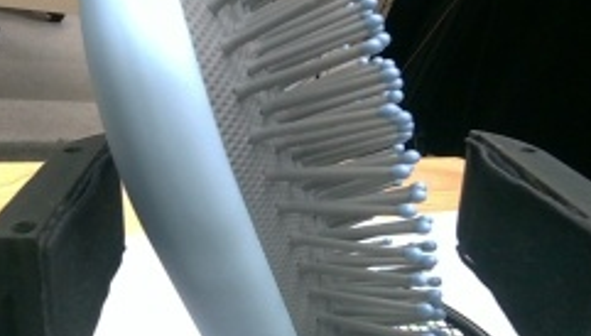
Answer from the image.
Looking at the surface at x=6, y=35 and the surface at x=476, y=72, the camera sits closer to the surface at x=476, y=72.
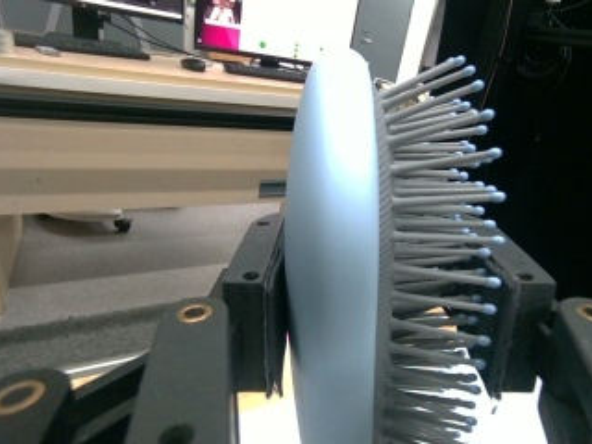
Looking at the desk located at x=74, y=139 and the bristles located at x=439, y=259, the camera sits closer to the bristles.
